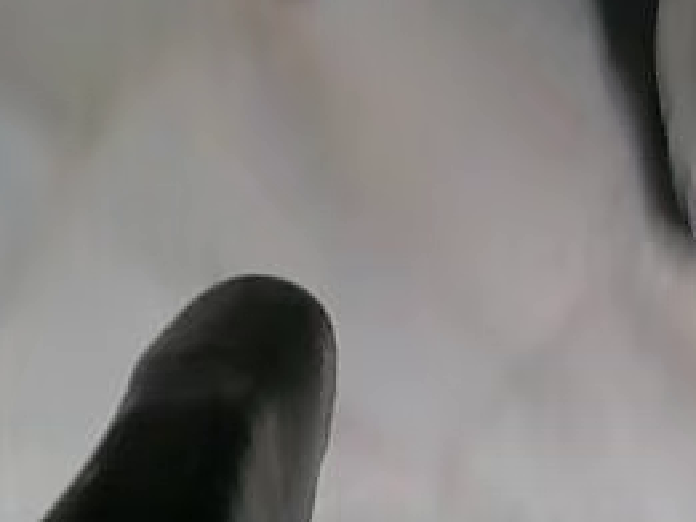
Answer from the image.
Prompt: Tell me the distance from the viewpoint to pixel (276, 113). Answer in inches. A rough figure will do.
Response: Roughly 22 in.

Prompt: I need to know if pixel (270, 214) is closer than 50 in to the camera.
Response: Yep.

Prompt: what depth is pixel (44, 392) at
Answer in inches. A rough figure will do.
Response: Roughly 25 in.

Prompt: What distance is pixel (217, 488) from the camera at in inches? A rough figure will do.
Response: Roughly 3 in.

Prompt: In three-dimensional space, how far apart are pixel (217, 488) and pixel (25, 241) in inches? A rough figure will do.
Response: Roughly 22 in.

Prompt: How far would I have to move to get from pixel (44, 392) to pixel (276, 113) in a straight line in inches? A rough figure will do.
Response: Roughly 8 in.

